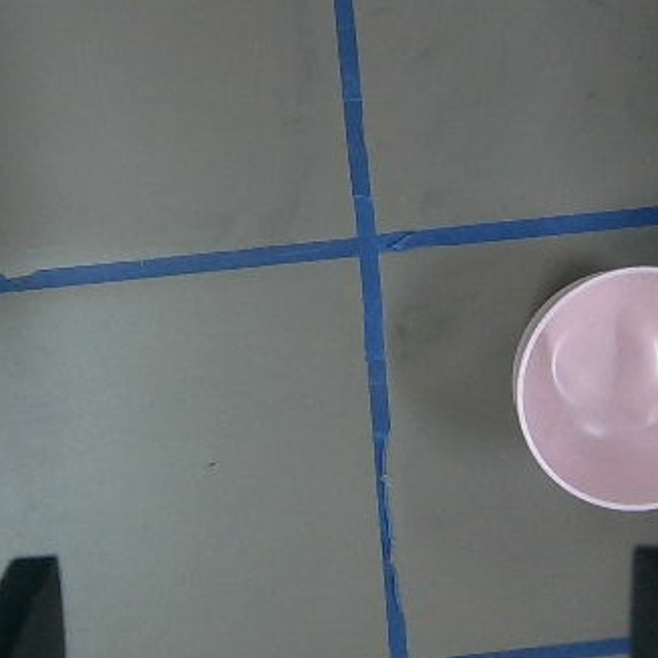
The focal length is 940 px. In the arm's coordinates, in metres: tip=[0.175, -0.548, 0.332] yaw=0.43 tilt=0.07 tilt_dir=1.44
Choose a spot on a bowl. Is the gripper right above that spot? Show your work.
Bowl: at (638, 387)
Going straight down, the gripper lands at: (276, 318)
Error right in the image ≈ 0.193 m
Error up in the image ≈ -0.041 m
Image right, in the arm's axes = (cos(yaw), sin(yaw)) = (cos(0.43), sin(0.43)) = (0.909, 0.417)
Image up, in the arm's axes = (-sin(yaw), cos(yaw)) = (-0.417, 0.909)
Move = error right × image right + error up × image up = 0.193 × (0.909, 0.417) + (-0.041) × (-0.417, 0.909) = (0.193, 0.043) m
New position = tip + move = (0.175, -0.548) + (0.193, 0.043) = (0.368, -0.505) m
Distance to move = √(0.193² + 0.043²) = 0.198 m
Lined up (within 0.02 m)? 0.198 ≥ 0.02, so no
